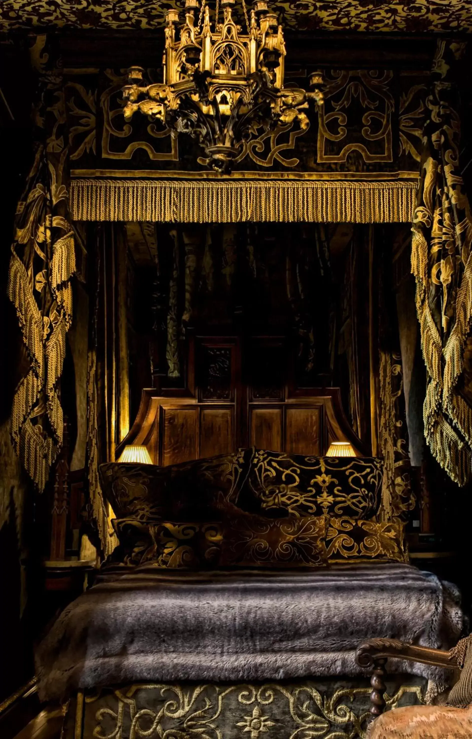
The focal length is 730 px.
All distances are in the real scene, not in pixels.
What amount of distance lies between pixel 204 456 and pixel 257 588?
280cm

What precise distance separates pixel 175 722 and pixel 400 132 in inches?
118

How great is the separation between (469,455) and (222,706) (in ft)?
5.29

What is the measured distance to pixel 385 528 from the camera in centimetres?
428

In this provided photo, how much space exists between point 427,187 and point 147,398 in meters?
3.25

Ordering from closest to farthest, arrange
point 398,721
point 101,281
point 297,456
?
point 398,721 < point 297,456 < point 101,281

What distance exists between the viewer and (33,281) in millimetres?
3568

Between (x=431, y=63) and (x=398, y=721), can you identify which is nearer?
(x=398, y=721)

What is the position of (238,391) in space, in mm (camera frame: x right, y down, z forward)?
(22, 189, 6199)

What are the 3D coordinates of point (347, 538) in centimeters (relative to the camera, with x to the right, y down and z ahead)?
(63, 96, 415)

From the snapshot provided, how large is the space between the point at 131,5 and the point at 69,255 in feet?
4.01

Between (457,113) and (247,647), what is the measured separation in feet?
9.10

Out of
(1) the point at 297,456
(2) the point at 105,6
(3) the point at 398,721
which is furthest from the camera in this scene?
(1) the point at 297,456

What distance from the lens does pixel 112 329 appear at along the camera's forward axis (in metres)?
5.97

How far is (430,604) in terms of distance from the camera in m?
3.21

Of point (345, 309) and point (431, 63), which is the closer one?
point (431, 63)

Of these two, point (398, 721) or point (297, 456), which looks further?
point (297, 456)

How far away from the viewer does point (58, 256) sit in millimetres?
3627

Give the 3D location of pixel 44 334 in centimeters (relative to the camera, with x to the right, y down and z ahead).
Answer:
(-93, -17, 356)

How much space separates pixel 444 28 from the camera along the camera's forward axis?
145 inches

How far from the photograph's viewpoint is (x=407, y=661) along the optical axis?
3104 millimetres

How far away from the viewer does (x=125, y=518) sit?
169 inches

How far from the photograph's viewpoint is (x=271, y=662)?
10.0 feet
